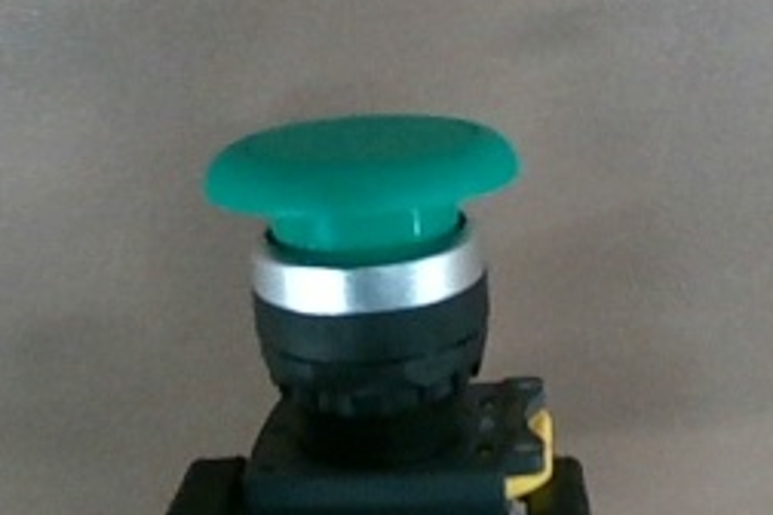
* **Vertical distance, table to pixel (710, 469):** 0 cm
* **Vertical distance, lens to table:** 20 cm
